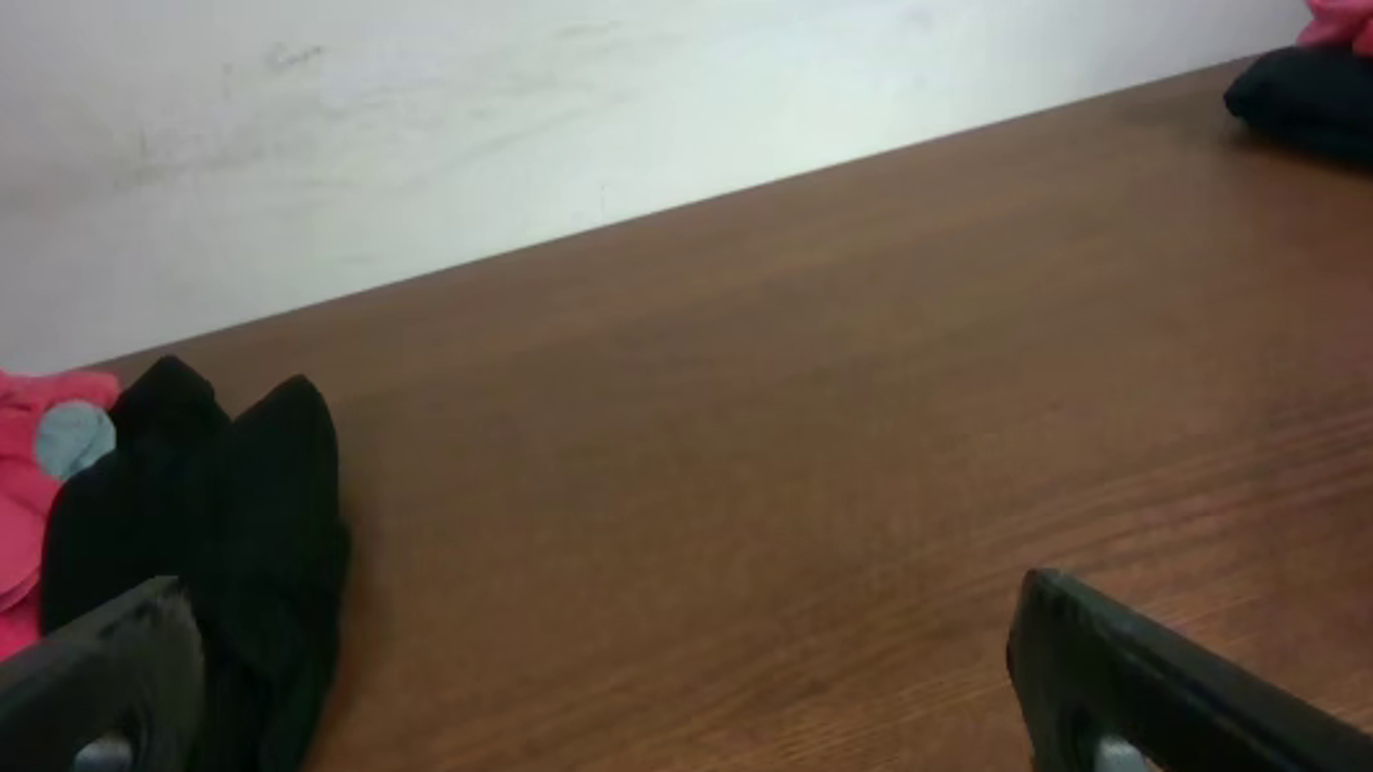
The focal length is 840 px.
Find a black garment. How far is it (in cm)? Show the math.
Location: (205, 504)
Edge pixels: (44, 552), (341, 589)
Apparent span = √((341 - 44)² + (589 - 552)²) = 299 px
True span ≈ 12.3 cm
Distance from the camera = focal length · true span / apparent span = 840 · 12.3 / 299 = 34.6 cm
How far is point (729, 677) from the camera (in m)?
0.285
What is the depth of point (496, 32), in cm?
56.6
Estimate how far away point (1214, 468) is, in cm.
32.4
